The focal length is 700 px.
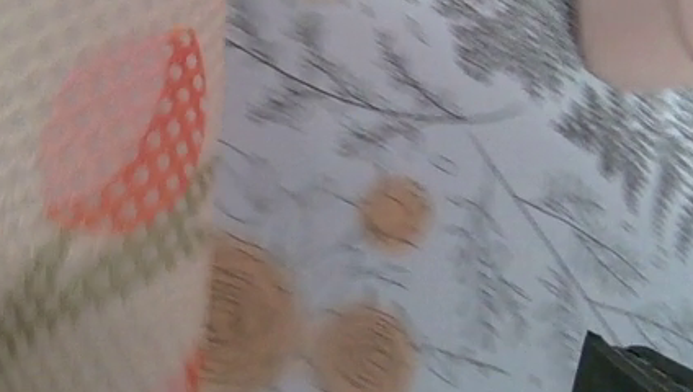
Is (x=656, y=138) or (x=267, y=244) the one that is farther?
(x=656, y=138)

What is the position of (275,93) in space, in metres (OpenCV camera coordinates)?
(-0.019, -0.026, 0.179)

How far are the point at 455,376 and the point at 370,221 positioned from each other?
1.91 inches

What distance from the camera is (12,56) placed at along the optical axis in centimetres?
11.1

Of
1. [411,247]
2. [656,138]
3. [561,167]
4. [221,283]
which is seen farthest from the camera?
[656,138]

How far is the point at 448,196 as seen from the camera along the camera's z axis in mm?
202

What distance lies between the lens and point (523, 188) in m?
0.216

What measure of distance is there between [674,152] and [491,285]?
0.292 ft

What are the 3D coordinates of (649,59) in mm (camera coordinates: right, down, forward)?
(84, -39, 207)

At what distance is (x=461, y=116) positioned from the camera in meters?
0.207

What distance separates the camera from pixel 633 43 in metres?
0.210

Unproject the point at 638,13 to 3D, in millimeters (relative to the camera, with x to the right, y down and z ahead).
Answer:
(81, -51, 204)

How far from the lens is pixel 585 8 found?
0.223 meters

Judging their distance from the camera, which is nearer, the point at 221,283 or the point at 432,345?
the point at 221,283

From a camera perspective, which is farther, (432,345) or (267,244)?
(432,345)

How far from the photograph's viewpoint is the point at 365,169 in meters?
0.190

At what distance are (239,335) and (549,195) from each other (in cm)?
10.6

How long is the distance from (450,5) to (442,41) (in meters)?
0.012

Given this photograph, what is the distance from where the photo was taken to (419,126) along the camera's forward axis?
199 mm

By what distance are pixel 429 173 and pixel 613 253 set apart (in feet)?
0.232

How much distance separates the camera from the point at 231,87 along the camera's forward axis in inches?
6.81

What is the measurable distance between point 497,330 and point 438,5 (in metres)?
0.094

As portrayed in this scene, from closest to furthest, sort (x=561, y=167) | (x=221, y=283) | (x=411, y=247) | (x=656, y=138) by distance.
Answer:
(x=221, y=283) → (x=411, y=247) → (x=561, y=167) → (x=656, y=138)
